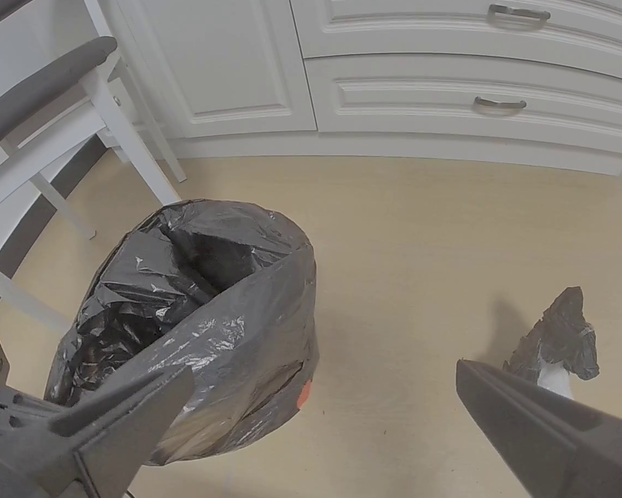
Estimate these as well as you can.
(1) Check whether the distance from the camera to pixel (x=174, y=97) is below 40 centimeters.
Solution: Nope
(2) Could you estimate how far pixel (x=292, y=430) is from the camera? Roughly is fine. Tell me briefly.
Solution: Maybe 38 centimeters.
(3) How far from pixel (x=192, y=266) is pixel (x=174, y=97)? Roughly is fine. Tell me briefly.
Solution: Somewhere around 57 centimeters.
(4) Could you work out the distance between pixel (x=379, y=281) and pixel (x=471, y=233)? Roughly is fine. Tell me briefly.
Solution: Close to 21 centimeters.
